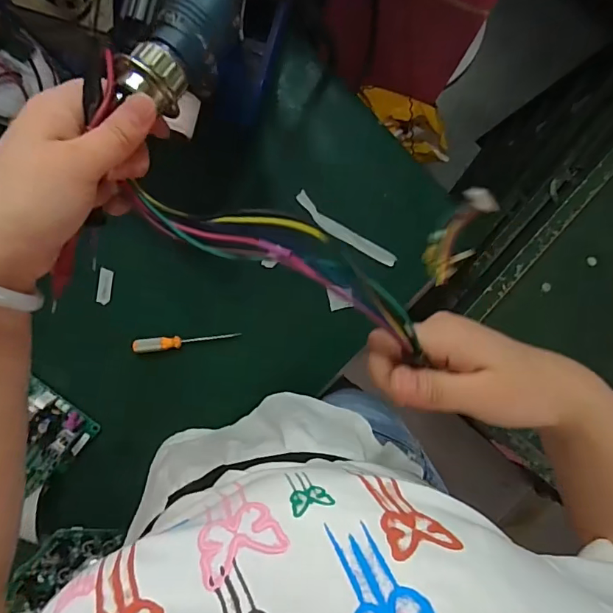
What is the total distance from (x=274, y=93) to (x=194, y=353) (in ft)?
1.039

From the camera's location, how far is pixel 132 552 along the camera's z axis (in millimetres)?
248

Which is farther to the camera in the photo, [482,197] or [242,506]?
[482,197]

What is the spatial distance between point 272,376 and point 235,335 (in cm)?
6.9

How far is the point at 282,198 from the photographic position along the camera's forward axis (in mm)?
570

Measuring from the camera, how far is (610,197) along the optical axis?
0.515 m

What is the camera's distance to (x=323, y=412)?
1.546ft

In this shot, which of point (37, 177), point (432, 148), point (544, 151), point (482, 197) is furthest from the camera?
point (432, 148)

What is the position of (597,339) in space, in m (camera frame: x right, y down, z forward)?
(0.332, 0.037, 0.534)

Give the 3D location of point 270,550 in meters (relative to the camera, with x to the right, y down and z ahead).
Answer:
(-0.017, 0.118, 0.225)

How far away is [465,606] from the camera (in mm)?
197

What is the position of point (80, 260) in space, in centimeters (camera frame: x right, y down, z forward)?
(-26.3, -5.4, 54.5)

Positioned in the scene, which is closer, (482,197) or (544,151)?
(482,197)

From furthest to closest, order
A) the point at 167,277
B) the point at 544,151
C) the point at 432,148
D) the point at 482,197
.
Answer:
the point at 432,148, the point at 544,151, the point at 167,277, the point at 482,197

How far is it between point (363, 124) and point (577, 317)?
33.4 cm

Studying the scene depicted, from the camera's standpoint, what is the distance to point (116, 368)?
22.30 inches

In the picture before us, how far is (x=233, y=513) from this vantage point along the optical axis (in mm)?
246

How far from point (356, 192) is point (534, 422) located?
36.0cm

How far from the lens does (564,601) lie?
20.8 centimetres

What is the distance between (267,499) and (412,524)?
0.074 m

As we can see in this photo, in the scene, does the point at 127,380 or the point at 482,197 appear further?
the point at 127,380

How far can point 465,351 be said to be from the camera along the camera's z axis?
0.871 ft

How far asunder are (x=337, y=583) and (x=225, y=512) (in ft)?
0.236
